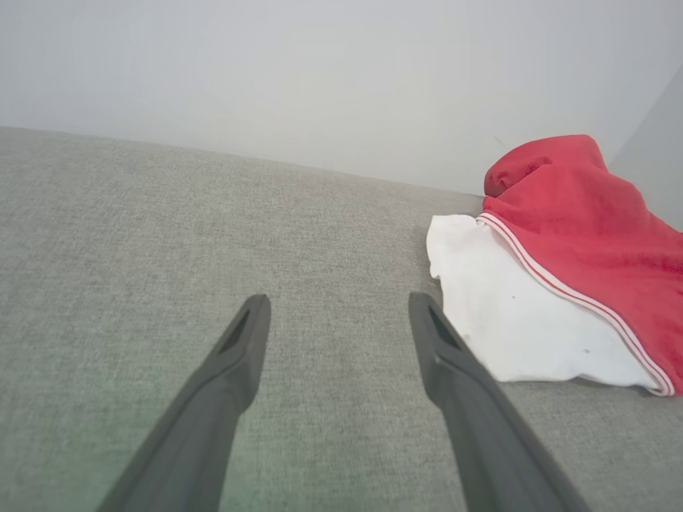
Operator: Find the distance between the spot at pixel x=681, y=59 and the spot at pixel x=12, y=446. Measure in inches.
Robot: approximately 32.6 inches
Operator: Distance of the spot at pixel x=47, y=279 relative to the spot at pixel x=553, y=121, in inches?
Robot: approximately 25.1 inches
Operator: What's farther from the viewpoint: the spot at pixel x=158, y=173 or the spot at pixel x=553, y=121?
Robot: the spot at pixel x=553, y=121
Operator: What's the distance to the spot at pixel x=573, y=412 from the camera position, in inches?
Robot: approximately 6.5 inches
Operator: Determine whether the spot at pixel x=47, y=279 is positioned at a distance of less than 10 inches from the camera.
Robot: yes
